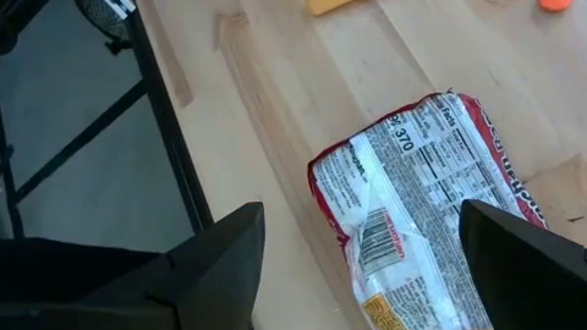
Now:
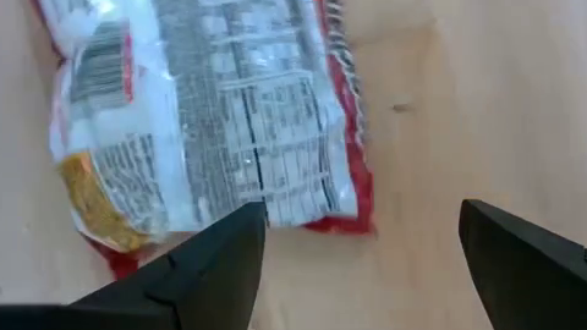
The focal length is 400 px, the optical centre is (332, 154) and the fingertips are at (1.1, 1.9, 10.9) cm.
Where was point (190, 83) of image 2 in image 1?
[437, 239]
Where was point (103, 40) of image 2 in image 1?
[373, 222]
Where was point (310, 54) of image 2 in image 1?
[504, 201]
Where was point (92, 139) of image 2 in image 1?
[382, 286]
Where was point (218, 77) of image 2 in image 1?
[453, 231]
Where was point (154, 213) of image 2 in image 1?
[431, 327]
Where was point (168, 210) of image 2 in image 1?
[441, 325]
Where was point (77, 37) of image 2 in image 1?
[357, 223]
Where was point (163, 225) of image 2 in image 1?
out of view
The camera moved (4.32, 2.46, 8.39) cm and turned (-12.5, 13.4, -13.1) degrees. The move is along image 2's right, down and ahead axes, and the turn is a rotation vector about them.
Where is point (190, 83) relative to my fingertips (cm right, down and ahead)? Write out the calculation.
Match in image 1: (437, 239)
Lens distortion: small
Without the rotation = (437, 239) rotated by (12.5, -13.4, 13.1) degrees = (329, 160)
Shift in x = 329 − 190 = 139 px
Pixels from centre = 329 − 332 = -3 px
Depth = (focal length × move right − pixels from centre × move ahead) ÷ shift = (400 × 4.32 − (-3) × 8.39) ÷ 139 = (1728 − (-25.17)) ÷ 139 = 1753.17 ÷ 139 = 12.6 cm
Right of the camera = (x − centre x) × depth ÷ focal length = (190 − 332) × 12.6 ÷ 400 = -4.5 cm
Down from the camera = (y − centre y) × depth ÷ focal length = (83 − 154) × 12.6 ÷ 400 = -2.2 cm
From the fingertips = (right, down, depth) − fingertips = (-4.5, -2.2, 12.6) − (1.1, 1.9, 10.9) = (-5.6, -4.1, 1.7) cm
Between the fingers? no
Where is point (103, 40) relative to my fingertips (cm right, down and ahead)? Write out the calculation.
Match in image 1: (373, 222)
Lens distortion: small
Without the rotation = (373, 222) rotated by (12.5, -13.4, 13.1) degrees = (273, 131)
Shift in x = 273 − 103 = 170 px
Pixels from centre = 273 − 332 = -59 px
Depth = (focal length × move right − pixels from centre × move ahead) ÷ shift = (400 × 4.32 − (-59) × 8.39) ÷ 170 = (1728 − (-495.01)) ÷ 170 = 2223.01 ÷ 170 = 13.1 cm
Right of the camera = (x − centre x) × depth ÷ focal length = (103 − 332) × 13.1 ÷ 400 = -7.5 cm
Down from the camera = (y − centre y) × depth ÷ focal length = (40 − 154) × 13.1 ÷ 400 = -3.7 cm
From the fingertips = (right, down, depth) − fingertips = (-7.5, -3.7, 13.1) − (1.1, 1.9, 10.9) = (-8.6, -5.6, 2.2) cm
Between the fingers? no
